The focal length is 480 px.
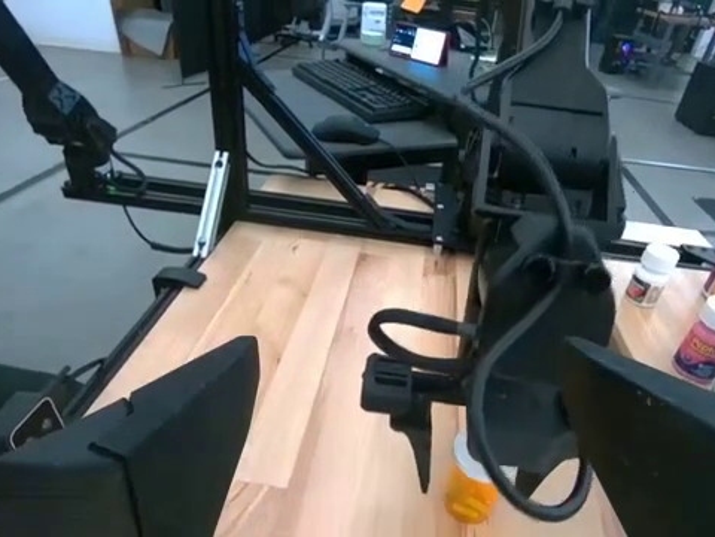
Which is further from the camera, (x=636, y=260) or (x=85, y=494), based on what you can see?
(x=636, y=260)

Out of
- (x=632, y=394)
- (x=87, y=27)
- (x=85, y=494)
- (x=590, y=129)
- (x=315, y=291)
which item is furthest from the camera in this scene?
(x=87, y=27)

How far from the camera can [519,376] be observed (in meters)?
0.24

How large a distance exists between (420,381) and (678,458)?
26.2cm

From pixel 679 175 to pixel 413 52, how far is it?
3124 millimetres

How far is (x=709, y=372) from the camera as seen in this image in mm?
449

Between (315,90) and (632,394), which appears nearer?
(632,394)

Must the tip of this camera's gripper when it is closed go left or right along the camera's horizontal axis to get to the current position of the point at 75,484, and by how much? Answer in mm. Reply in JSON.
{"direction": "left", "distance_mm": 42}

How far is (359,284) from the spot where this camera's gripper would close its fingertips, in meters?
0.52

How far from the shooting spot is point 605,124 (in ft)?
0.90

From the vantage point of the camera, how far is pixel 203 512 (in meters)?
0.08

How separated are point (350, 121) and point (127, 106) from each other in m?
3.41

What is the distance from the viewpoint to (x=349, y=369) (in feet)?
1.64

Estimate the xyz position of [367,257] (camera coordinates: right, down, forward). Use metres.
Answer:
(0.014, -0.016, 0.682)

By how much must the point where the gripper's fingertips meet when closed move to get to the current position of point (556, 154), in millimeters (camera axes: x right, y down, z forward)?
(98, -83, 158)

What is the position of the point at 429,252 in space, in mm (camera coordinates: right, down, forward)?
(105, -23, 705)

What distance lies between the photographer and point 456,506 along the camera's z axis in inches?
14.48

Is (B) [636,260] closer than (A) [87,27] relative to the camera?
Yes

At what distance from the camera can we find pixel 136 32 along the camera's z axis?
4769mm

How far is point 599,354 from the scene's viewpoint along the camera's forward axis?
0.09 meters

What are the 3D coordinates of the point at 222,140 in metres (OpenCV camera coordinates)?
(-0.184, -0.174, 0.668)

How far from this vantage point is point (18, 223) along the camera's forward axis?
227.4 cm

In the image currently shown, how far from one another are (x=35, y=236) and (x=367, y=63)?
1.81 metres

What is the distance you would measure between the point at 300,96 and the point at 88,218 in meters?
1.74

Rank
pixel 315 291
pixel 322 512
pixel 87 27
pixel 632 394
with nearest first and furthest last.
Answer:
pixel 632 394 → pixel 322 512 → pixel 315 291 → pixel 87 27

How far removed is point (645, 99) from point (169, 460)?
6082mm

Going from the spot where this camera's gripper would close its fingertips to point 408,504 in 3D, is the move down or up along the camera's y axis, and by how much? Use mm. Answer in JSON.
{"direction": "down", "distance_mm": 168}
